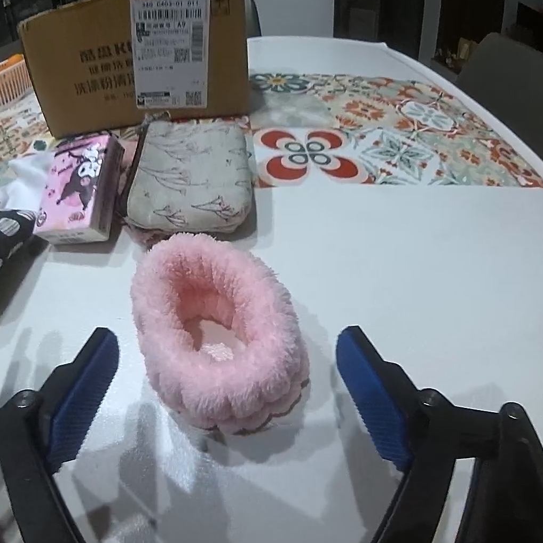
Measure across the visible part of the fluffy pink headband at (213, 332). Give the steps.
True size: about 5.5 cm
Edge pixels: (142, 352), (293, 310)
Apparent size = sqrt((293 - 142)^2 + (352 - 310)^2) = 157 px
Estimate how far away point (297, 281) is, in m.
0.179
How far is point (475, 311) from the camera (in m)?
0.150
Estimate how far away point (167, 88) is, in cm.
30.3
